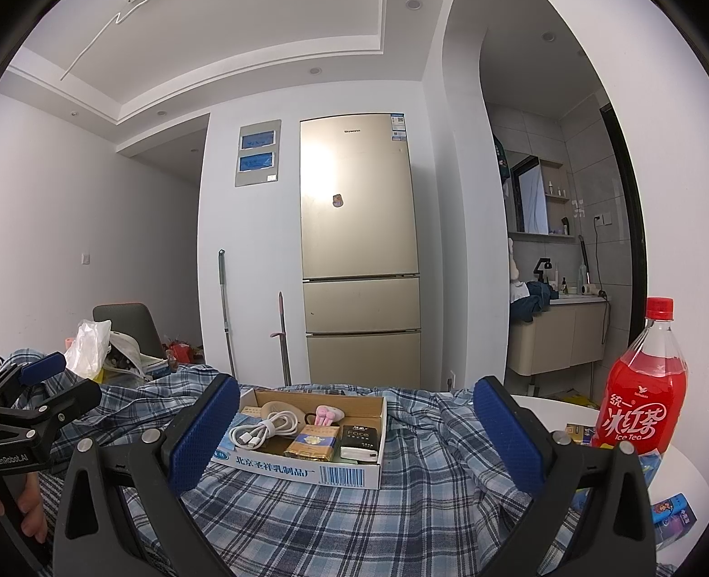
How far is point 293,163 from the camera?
1.750 metres

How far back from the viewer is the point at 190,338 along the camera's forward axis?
3251 mm

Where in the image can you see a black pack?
[360,439]

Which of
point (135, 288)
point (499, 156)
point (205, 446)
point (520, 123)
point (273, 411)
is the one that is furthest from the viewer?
point (135, 288)

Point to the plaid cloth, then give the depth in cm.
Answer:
[355,527], 19.4 cm

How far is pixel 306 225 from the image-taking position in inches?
49.13

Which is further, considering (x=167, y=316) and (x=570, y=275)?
(x=167, y=316)

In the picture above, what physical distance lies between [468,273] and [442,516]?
4.049 feet

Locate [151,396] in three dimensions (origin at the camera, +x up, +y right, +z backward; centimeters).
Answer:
(-20.3, -38.6, -39.5)

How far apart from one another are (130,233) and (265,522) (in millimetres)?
3236

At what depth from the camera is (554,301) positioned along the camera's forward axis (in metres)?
1.220

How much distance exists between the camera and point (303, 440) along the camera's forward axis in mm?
319

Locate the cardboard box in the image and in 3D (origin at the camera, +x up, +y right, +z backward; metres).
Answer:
(306, 469), at (-0.202, -0.054, -0.260)

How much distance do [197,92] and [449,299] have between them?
95.51 inches

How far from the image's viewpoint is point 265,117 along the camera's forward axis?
1.748m

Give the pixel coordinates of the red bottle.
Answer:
(640, 397)

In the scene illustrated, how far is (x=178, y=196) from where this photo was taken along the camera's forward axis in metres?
3.070

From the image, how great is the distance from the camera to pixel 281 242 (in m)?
1.772

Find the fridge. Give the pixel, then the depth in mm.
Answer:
[360, 247], 1236 mm

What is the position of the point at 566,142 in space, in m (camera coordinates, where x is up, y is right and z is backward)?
(1.243, 1.773, -1.583)

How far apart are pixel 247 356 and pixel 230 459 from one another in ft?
5.482

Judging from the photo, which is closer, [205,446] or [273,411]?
[205,446]
